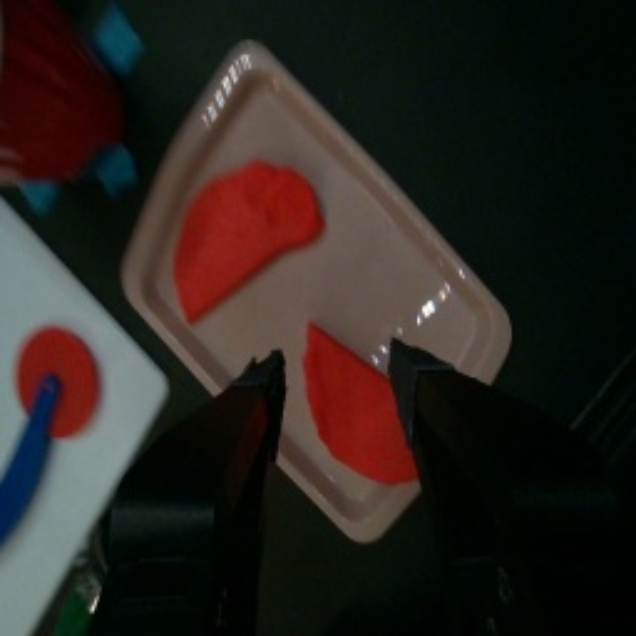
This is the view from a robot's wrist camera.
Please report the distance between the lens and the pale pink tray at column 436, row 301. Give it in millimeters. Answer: 274 mm
